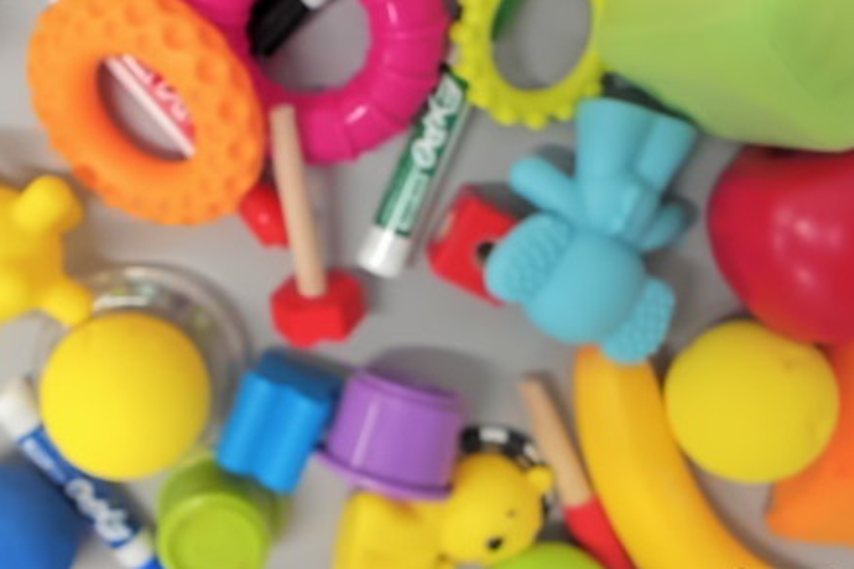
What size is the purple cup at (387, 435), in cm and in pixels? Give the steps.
Physical size: about 4.9 cm
Edges: (335, 421), (458, 454)
Apparent size = sqrt((458 - 335)^2 + (454 - 421)^2) = 127 px
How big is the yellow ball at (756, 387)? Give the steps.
Physical size: about 5.6 cm
Edges: (721, 475), (777, 335)
Apparent size = sqrt((777 - 721)^2 + (475 - 335)^2) = 151 px
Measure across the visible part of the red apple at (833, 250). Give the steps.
Physical size: about 6.6 cm
Edges: (814, 153), (852, 339)
Apparent size = sqrt((852 - 814)^2 + (339 - 153)^2) = 190 px
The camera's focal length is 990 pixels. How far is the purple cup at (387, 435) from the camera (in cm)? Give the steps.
Distance = focal length * physical size / apparent size = 990 * 4.9 / 127 = 38.2 cm
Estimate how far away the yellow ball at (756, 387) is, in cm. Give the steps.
Distance = focal length * physical size / apparent size = 990 * 5.6 / 151 = 36.7 cm
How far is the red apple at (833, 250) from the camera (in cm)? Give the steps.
Distance = focal length * physical size / apparent size = 990 * 6.6 / 190 = 34.4 cm
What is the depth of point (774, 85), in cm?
29.9
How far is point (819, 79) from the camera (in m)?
0.30
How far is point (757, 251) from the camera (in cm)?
34.3
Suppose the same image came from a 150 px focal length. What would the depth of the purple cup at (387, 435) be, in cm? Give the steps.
Distance = focal length * physical size / apparent size = 150 * 4.9 / 127 = 5.8 cm
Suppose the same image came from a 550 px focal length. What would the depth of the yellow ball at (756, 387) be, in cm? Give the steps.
Distance = focal length * physical size / apparent size = 550 * 5.6 / 151 = 20.4 cm
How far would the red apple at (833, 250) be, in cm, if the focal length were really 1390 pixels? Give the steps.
Distance = focal length * physical size / apparent size = 1390 * 6.6 / 190 = 48.3 cm
